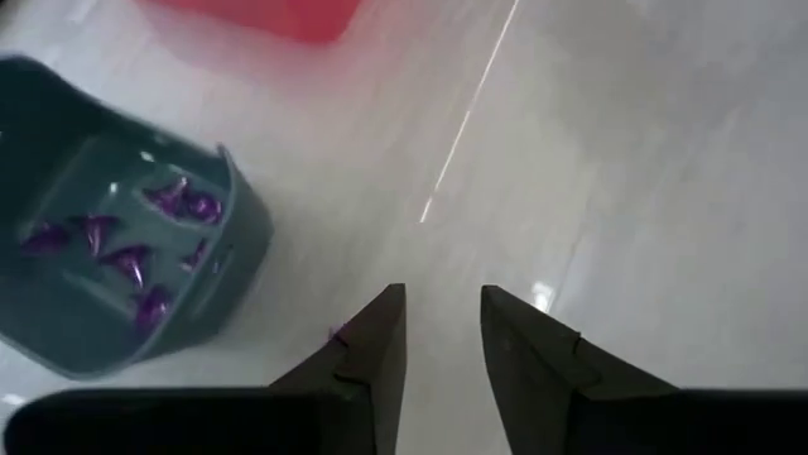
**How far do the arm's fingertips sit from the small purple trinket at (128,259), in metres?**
0.189 m

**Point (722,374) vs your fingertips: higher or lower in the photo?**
lower

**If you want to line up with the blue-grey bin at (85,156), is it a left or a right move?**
left

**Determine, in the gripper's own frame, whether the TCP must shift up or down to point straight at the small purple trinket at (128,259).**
down

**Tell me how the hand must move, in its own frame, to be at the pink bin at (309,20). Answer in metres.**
0.071 m left, then 0.092 m up, then 0.182 m forward

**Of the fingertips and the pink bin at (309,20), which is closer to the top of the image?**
the pink bin at (309,20)

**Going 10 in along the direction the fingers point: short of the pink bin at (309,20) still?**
no

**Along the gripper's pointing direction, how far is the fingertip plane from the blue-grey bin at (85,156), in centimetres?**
13.7 cm

